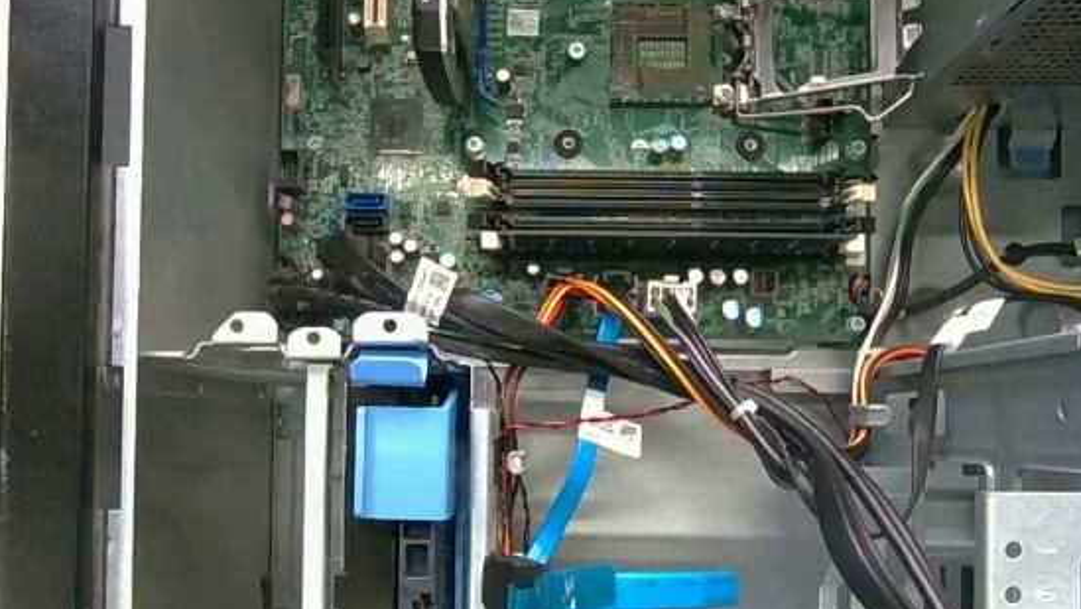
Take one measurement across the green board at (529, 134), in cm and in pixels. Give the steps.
Actual size: about 24.3 cm
Endpoints: (284, 134), (869, 134)
Size in the image = 869 - 284 = 585 px
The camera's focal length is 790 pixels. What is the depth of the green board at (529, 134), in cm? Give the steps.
Distance = focal length * actual size / size in the image = 790 * 24.3 / 585 = 32.8 cm
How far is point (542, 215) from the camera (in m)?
0.317
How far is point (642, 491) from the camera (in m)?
0.339
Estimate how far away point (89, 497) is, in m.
0.170
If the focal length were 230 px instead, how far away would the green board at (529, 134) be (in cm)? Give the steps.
Distance = focal length * actual size / size in the image = 230 * 24.3 / 585 = 9.6 cm
